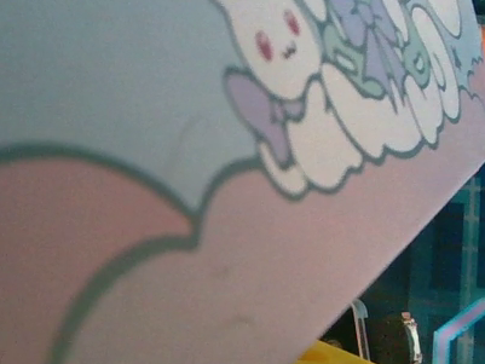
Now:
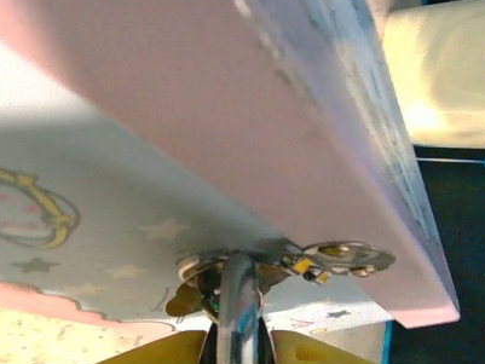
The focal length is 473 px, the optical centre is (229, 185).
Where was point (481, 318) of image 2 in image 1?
hidden
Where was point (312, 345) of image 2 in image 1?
on the gripper
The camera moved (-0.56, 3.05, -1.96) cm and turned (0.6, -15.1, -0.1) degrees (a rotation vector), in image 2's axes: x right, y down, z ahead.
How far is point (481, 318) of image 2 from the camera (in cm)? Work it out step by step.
Match in image 1: hidden, so can't triangulate
Depth by eye ≈ 54.9 cm
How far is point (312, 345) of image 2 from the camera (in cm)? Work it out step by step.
Match in image 1: it moves with the camera, so can't triangulate
Depth by eye ≈ 8.2 cm
